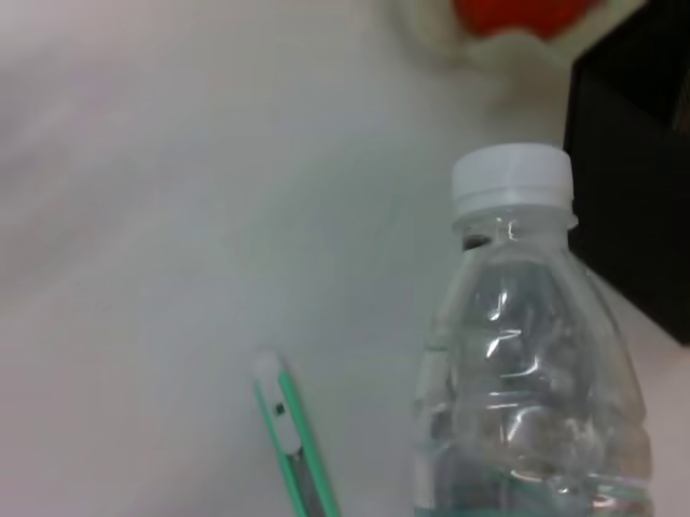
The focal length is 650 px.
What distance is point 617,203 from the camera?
0.787 ft

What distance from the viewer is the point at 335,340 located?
30.0cm

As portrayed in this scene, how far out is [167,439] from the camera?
295mm

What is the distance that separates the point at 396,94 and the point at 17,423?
0.255 metres

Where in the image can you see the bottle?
(529, 367)

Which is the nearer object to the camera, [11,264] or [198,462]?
[198,462]

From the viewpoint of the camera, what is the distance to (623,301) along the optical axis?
28.0cm

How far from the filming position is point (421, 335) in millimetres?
292

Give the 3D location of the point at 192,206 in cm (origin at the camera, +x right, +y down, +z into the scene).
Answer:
(-8.7, -3.0, 35.6)

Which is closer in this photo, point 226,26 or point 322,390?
point 322,390

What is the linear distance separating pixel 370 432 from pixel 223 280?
109mm

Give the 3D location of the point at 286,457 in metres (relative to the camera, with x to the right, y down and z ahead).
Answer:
(-0.028, 0.082, 0.274)

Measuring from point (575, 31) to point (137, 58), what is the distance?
10.46 inches

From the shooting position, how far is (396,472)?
267 mm

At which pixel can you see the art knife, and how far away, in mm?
(291, 442), 275 mm

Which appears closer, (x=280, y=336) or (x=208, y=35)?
(x=280, y=336)

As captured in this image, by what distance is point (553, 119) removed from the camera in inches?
13.04

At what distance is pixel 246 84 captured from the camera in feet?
1.280

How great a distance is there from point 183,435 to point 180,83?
0.219m
